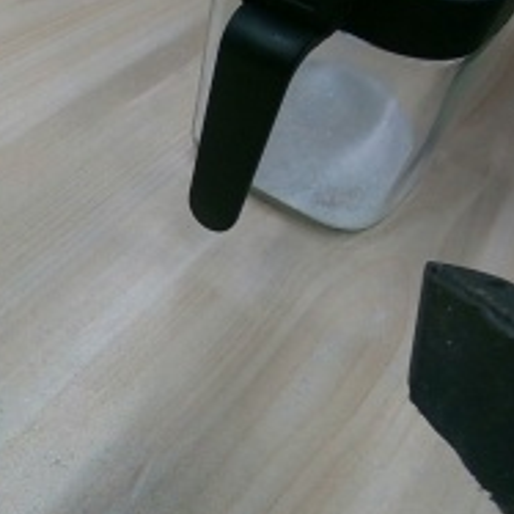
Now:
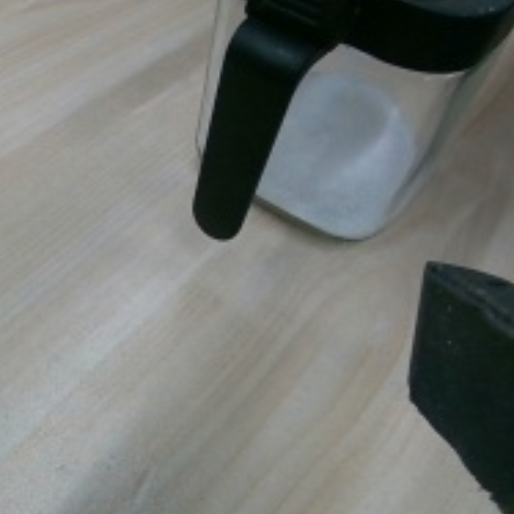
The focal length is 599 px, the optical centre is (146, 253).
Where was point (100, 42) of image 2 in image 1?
[95, 33]
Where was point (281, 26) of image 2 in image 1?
[278, 12]
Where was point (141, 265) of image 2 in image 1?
[137, 257]
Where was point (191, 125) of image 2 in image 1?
[187, 116]
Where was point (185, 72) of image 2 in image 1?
[181, 64]
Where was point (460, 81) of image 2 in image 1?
[459, 68]
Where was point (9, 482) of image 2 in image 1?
[4, 477]
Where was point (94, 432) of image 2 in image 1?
[90, 426]
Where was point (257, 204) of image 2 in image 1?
[254, 196]
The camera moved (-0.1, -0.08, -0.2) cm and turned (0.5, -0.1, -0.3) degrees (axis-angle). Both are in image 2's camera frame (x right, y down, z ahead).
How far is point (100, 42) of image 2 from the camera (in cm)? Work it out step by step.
Match in image 1: (95, 33)
Lens distortion: small
Corrected for the turn = (95, 33) rotated by (-0.5, 0.1, 0.3) degrees = (97, 39)
Shift in x = 97 - 100 = -3 px, too small to triangulate
Estimated depth ≈ 26.1 cm
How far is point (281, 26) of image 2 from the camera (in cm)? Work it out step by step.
Match in image 1: (278, 12)
Lens distortion: small
Corrected for the turn = (278, 12) rotated by (-0.5, 0.1, 0.3) degrees = (280, 19)
Shift in y = 19 - 26 = -7 px, too small to triangulate
Estimated depth ≈ 13.3 cm
